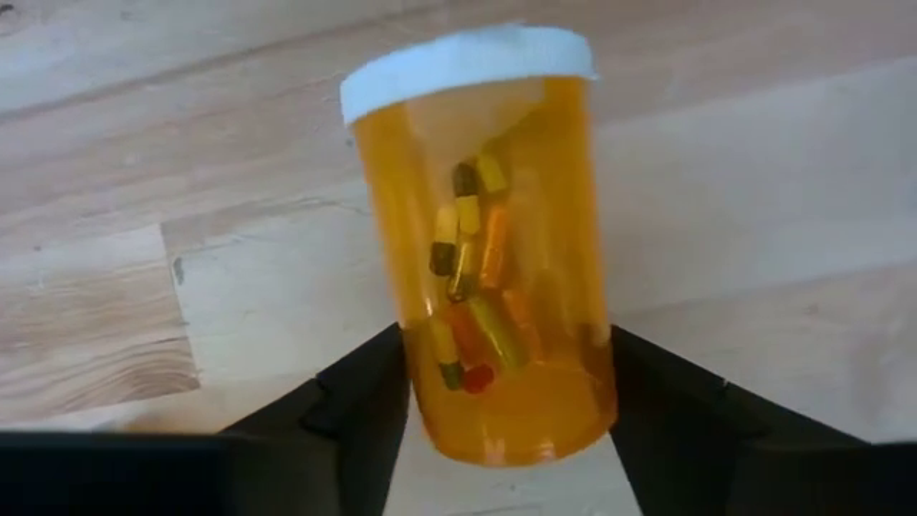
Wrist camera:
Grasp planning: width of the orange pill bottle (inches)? about 1.8 in
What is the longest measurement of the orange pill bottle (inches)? about 3.0 in
